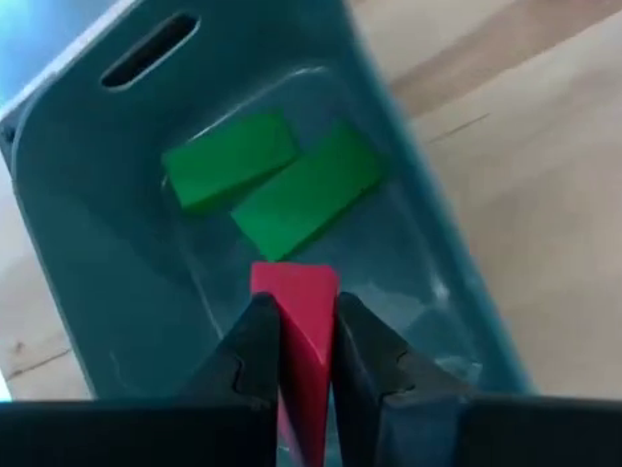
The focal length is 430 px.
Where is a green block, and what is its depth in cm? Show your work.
Location: (312, 191)
Edge pixels: (251, 239), (370, 147)
Span in pixels = √((370 − 251)² + (239 − 147)²) = 150 px
True span ≈ 6.9 cm
Distance = focal length × true span / span in pixels = 430 × 6.9 / 150 = 19.8 cm
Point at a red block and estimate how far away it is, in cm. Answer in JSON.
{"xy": [303, 285], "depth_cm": 9.8}
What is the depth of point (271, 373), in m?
0.068
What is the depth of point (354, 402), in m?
0.075
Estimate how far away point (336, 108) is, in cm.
20.0
